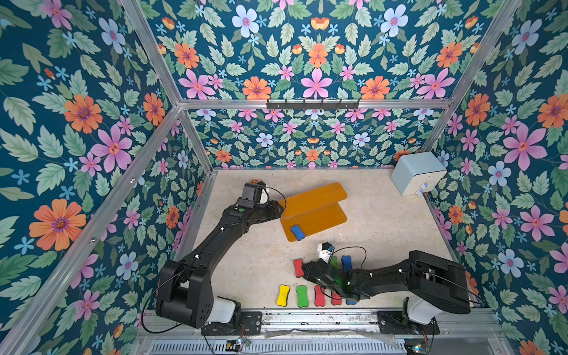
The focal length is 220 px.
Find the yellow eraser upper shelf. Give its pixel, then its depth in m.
(284, 290), 0.812 m
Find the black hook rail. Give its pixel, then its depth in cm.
(286, 105), 93.6 cm
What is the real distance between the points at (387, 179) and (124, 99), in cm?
117.9
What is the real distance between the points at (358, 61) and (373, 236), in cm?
72.7
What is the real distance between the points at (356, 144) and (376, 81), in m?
0.330
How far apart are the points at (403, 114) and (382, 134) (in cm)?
13.0
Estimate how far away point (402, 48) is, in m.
0.800
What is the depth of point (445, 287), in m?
0.447
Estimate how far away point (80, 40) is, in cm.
55.8
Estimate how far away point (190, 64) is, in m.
0.839
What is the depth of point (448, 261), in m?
0.484
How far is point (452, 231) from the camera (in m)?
0.985
